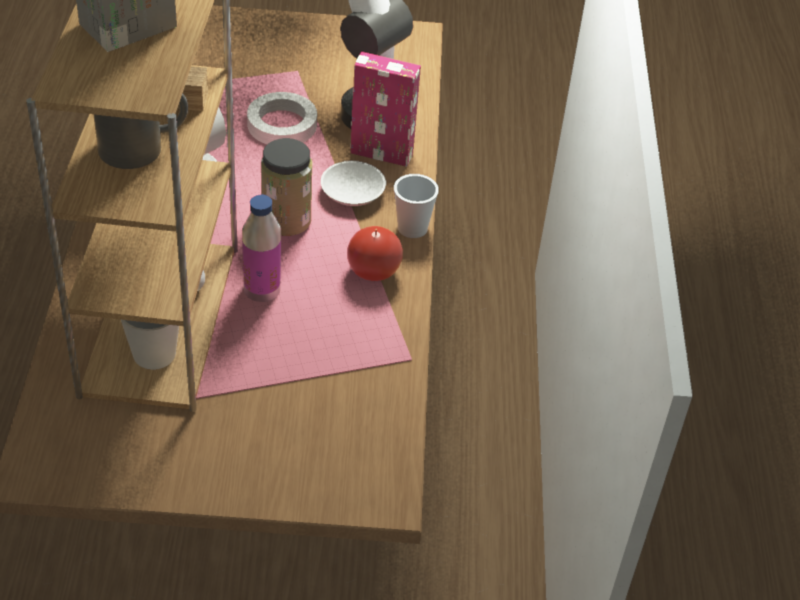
Quick one: depth of the bottle seen at <261, 251>?
Answer: 1.85 m
How much distance separates the camera from the cup seen at <414, 204>?
Answer: 1.98 m
Is the camera more than 2.6 m away from the jar seen at <288, 183>? (Y/N)
Answer: N
